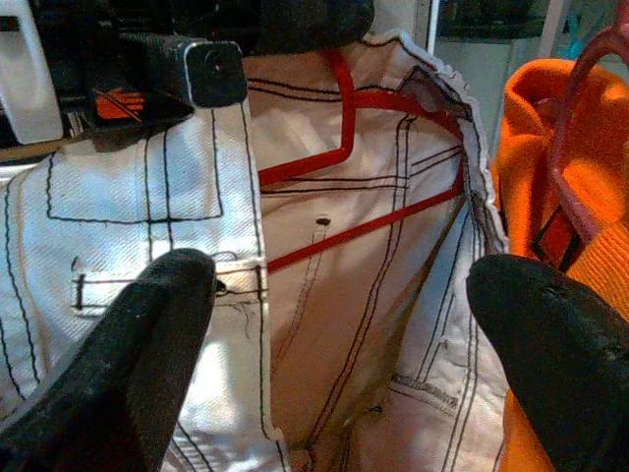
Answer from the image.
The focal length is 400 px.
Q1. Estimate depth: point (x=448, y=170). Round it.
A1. around 24 centimeters

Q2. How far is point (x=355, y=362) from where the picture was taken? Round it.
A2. around 29 centimeters

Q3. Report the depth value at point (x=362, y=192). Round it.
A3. around 22 centimeters

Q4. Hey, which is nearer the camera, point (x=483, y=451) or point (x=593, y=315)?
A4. point (x=593, y=315)

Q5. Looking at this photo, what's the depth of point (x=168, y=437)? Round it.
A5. around 7 centimeters

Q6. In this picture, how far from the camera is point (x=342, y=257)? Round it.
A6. around 24 centimeters

